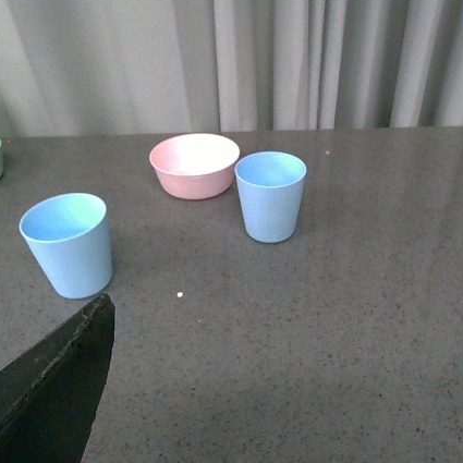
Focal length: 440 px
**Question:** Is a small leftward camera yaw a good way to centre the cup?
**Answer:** Yes.

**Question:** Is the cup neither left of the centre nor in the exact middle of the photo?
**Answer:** No.

